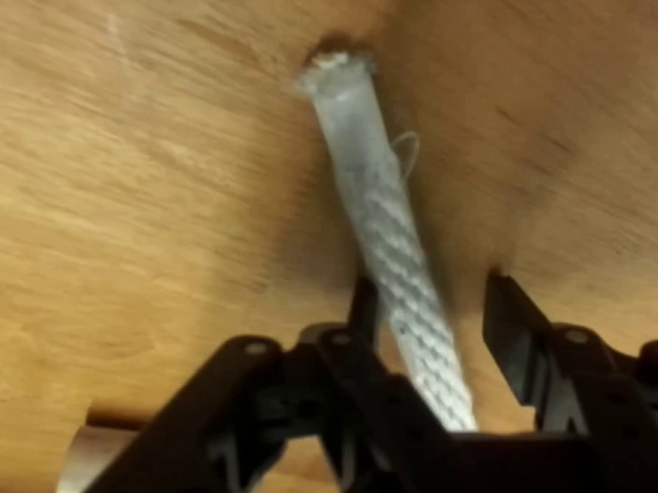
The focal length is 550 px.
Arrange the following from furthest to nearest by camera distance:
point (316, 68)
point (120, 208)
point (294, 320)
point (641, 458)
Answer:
point (294, 320), point (120, 208), point (316, 68), point (641, 458)

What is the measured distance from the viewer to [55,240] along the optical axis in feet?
0.510

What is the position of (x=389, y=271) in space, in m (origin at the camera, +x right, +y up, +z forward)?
(0.017, -0.007, 0.155)

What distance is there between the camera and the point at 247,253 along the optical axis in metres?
0.162

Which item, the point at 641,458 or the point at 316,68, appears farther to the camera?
the point at 316,68

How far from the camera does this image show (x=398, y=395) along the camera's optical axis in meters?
0.097

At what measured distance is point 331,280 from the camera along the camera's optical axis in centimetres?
16.9

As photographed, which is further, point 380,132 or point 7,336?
point 7,336

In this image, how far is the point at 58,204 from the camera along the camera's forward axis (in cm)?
15.1

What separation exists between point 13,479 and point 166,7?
18.1 centimetres

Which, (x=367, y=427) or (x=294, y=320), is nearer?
(x=367, y=427)

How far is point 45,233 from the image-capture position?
0.507ft

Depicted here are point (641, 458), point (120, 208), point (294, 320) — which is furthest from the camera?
point (294, 320)

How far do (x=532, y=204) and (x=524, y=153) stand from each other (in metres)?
0.017

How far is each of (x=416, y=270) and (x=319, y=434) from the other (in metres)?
0.057

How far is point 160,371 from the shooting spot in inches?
7.17

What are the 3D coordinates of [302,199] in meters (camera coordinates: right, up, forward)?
(-0.007, 0.013, 0.154)

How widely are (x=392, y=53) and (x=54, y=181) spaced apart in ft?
0.309

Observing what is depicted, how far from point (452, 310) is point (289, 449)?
8.1cm

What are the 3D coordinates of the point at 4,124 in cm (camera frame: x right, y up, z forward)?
(-8.1, 3.0, 13.9)

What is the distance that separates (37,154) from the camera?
0.470 feet

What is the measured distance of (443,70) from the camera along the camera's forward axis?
140 millimetres

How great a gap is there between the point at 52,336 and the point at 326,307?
0.085 m
